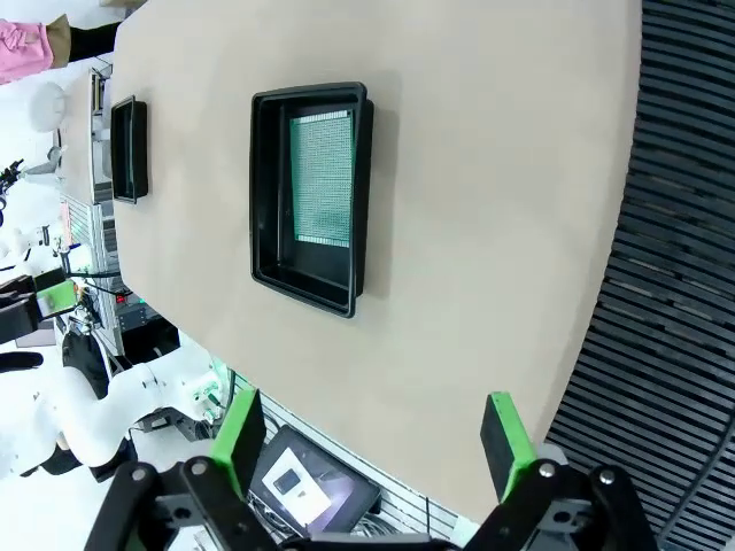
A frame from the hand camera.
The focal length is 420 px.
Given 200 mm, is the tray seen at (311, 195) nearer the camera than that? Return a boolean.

False

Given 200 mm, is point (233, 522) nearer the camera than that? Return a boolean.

True

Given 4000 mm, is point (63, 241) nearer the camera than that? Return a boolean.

True

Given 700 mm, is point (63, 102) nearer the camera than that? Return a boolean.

False

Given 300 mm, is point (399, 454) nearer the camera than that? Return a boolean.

False

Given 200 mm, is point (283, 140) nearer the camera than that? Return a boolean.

False

